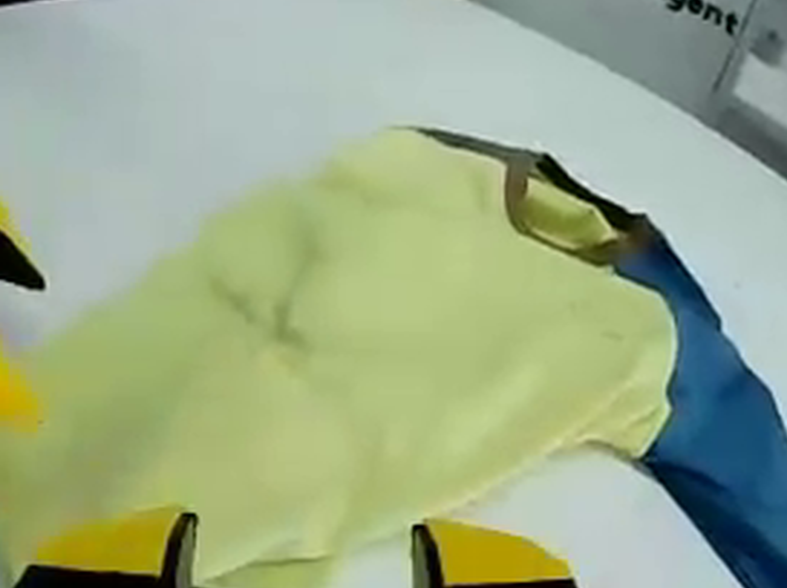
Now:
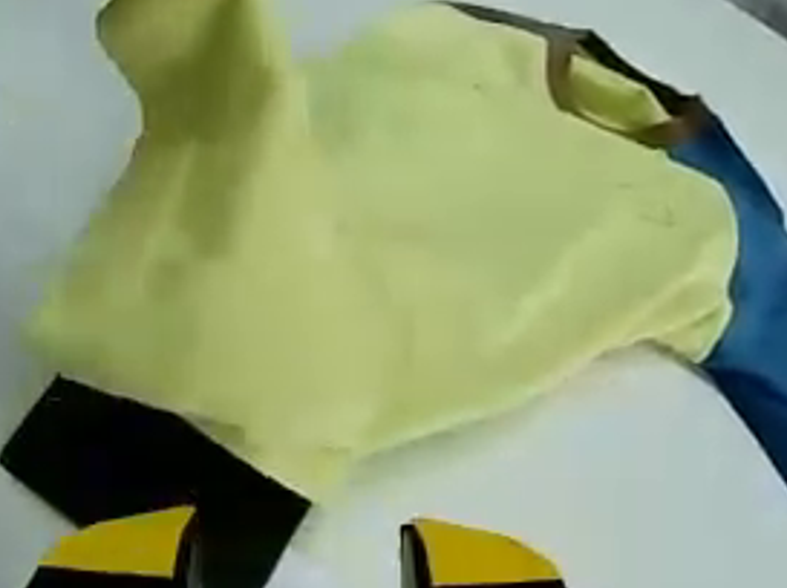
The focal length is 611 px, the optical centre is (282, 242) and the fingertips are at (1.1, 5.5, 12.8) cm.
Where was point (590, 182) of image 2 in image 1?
[540, 297]
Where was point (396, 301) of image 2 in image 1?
[361, 410]
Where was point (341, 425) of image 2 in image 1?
[309, 528]
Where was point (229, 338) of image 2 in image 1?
[199, 443]
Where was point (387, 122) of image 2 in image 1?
[353, 243]
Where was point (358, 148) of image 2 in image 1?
[325, 268]
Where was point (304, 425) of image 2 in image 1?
[273, 528]
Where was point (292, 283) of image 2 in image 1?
[261, 393]
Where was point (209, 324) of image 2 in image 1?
[179, 430]
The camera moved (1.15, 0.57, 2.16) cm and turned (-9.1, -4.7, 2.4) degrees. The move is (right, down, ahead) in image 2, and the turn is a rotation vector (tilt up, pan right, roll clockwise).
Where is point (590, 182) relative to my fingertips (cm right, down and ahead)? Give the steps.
Same point in image 1: (540, 297)
Lens distortion: too large to triangulate
Depth ≈ 26.6 cm
Right of the camera ≈ 14.8 cm
Down from the camera ≈ -2.9 cm
Offset = (right, down, depth) - fingertips = (14.8, -2.9, 26.6) - (1.1, 5.5, 12.8) = (13.7, -8.4, 13.8) cm
Between the fingers? no
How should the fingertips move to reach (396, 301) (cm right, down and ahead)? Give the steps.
Same point in image 1: (361, 410)
Lens distortion: too large to triangulate
Depth ≈ 20.9 cm
Right of the camera = (x - centre x) * depth / focal length = (396 - 282) * 20.9 / 611 = 3.9 cm
Down from the camera = (y - centre y) * depth / focal length = (301 - 242) * 20.9 / 611 = 2.0 cm
Offset = (right, down, depth) - fingertips = (3.9, 2.0, 20.9) - (1.1, 5.5, 12.8) = (2.8, -3.5, 8.1) cm
Between the fingers? no
